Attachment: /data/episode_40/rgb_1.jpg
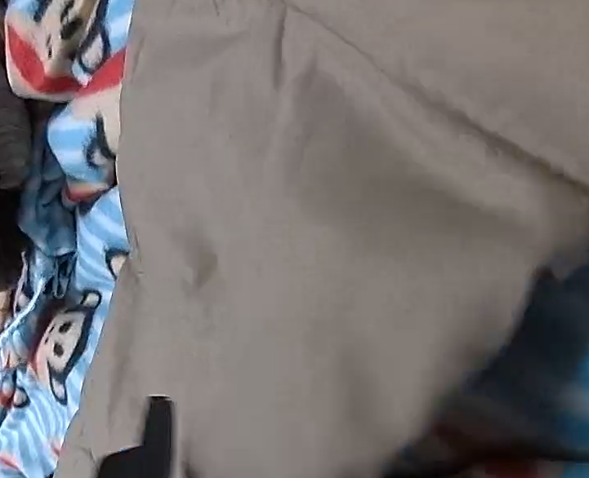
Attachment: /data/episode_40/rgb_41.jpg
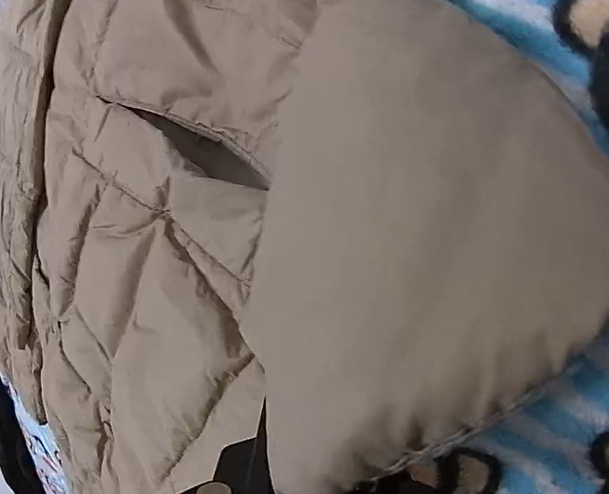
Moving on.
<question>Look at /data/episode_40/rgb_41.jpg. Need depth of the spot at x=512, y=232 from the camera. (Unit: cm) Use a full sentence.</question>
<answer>The estimated depth of the spot at x=512, y=232 from the camera is 6.6 cm.</answer>
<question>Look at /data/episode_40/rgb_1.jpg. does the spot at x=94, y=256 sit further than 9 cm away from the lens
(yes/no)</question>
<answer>Yes</answer>
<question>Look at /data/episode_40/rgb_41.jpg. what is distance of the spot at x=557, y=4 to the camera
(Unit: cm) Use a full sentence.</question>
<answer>The z-distance from the camera to the spot at x=557, y=4 is 8.4 cm.</answer>
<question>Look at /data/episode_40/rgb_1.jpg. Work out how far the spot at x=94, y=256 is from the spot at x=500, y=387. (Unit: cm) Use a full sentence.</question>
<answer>Measured in 3D, the distance from the spot at x=94, y=256 to the spot at x=500, y=387 is 20.1 cm.</answer>
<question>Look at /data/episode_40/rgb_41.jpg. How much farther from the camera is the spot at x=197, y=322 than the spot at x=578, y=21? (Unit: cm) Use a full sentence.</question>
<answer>Along the optical axis, the spot at x=197, y=322 is offset behind the spot at x=578, y=21 by 7.9 cm.</answer>
